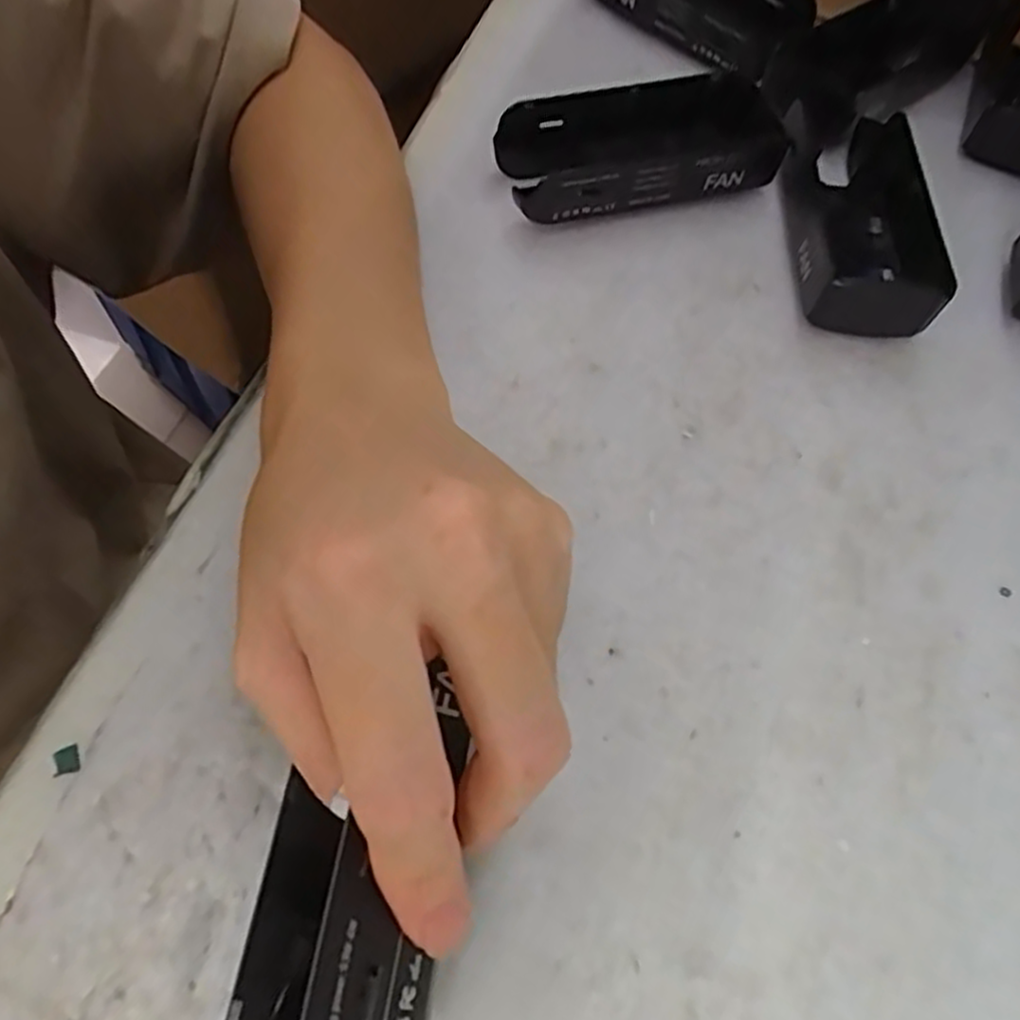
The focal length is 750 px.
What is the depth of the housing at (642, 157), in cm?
29.5
